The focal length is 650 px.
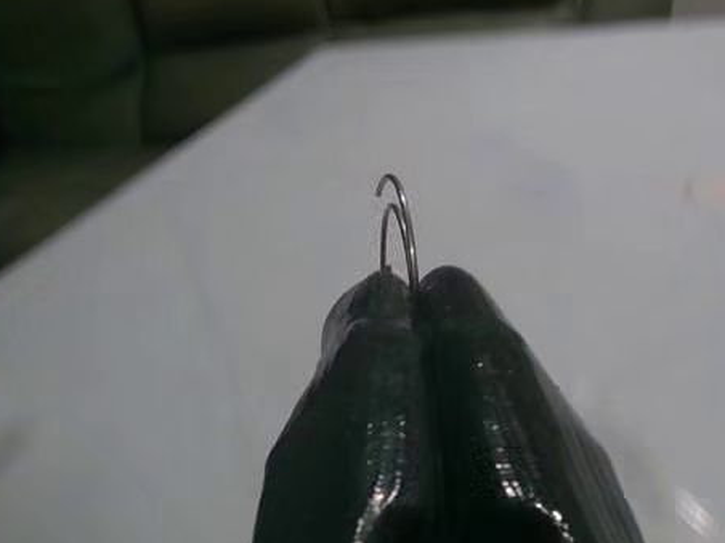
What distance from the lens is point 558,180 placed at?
384mm

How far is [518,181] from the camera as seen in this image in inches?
15.26

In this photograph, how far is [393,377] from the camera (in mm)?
67

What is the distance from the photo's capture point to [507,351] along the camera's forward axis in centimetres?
7.0

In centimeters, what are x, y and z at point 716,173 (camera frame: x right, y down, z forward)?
(19.9, -5.5, 36.6)

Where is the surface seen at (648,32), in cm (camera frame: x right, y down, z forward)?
(39.9, -33.4, 90.4)

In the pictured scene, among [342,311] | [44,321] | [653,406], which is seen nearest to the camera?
[342,311]

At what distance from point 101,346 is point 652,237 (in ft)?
0.859

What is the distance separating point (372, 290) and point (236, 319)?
0.714 feet

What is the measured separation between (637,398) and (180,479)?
0.517ft

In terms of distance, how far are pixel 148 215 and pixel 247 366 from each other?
7.44 inches

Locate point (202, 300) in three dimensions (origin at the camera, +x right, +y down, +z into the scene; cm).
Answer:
(-7.7, 1.4, 31.6)

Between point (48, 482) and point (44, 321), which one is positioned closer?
point (48, 482)

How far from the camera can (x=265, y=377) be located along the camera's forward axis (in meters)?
0.260

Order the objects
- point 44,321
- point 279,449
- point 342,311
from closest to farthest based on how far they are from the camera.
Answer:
point 279,449, point 342,311, point 44,321

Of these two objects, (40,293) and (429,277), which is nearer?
(429,277)

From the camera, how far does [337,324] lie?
0.278ft

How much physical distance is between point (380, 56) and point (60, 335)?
0.702 metres

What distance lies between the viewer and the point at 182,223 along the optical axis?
40.0 centimetres

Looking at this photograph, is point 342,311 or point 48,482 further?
point 48,482

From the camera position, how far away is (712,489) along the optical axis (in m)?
0.190

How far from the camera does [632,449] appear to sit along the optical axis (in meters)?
0.207

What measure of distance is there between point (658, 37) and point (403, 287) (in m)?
0.938
